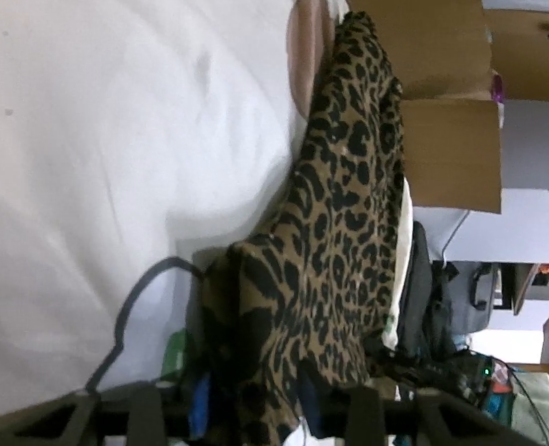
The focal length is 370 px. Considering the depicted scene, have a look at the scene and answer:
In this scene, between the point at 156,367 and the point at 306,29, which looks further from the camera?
the point at 306,29

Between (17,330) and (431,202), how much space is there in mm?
652

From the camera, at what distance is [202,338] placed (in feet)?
0.49

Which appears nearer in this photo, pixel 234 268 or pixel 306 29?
pixel 234 268

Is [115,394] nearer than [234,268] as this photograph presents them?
Yes

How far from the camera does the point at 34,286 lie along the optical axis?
0.08 m

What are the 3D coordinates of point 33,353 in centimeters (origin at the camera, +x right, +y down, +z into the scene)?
(-6.7, 3.4, 8.2)

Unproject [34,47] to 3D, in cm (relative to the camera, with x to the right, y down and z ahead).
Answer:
(-6.5, -5.3, 7.9)

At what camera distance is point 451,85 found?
48.8cm

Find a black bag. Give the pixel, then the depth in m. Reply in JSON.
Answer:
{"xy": [419, 300], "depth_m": 0.628}

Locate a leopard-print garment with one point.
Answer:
(339,191)

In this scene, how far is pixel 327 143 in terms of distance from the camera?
0.750 feet

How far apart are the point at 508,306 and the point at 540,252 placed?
44.3 centimetres

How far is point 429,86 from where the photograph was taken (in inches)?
19.77

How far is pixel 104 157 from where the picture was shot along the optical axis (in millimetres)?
104

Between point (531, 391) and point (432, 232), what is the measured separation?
414mm

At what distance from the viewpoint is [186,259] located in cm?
14.1

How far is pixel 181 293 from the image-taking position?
13.9 cm

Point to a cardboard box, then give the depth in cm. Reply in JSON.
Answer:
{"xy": [433, 57], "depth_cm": 46.9}

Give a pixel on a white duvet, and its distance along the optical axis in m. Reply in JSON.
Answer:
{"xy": [61, 131], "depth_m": 0.090}

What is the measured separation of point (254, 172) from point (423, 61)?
0.43 m
